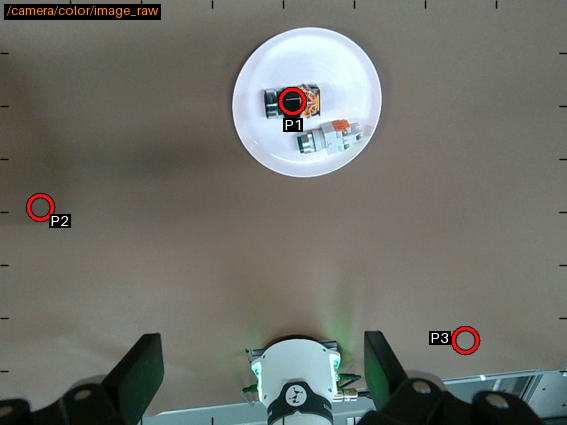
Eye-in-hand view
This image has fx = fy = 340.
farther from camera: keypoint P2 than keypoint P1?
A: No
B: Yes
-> B: Yes
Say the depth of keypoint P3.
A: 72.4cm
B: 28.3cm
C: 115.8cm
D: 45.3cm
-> A: 72.4cm
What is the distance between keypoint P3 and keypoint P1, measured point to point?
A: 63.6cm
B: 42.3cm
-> A: 63.6cm
